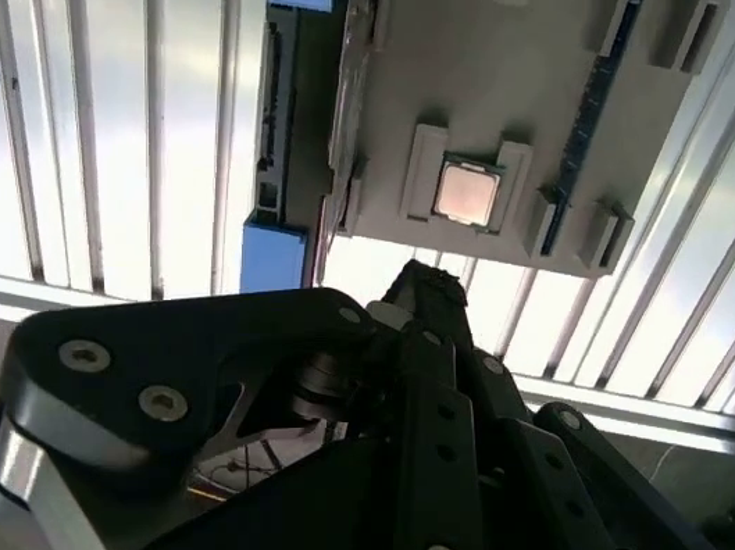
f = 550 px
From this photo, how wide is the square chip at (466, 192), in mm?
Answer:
About 32 millimetres
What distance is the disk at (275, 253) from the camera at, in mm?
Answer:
About 181 millimetres
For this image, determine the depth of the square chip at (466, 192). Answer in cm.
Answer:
About 31.3 centimetres
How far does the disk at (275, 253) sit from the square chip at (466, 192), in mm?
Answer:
About 164 millimetres
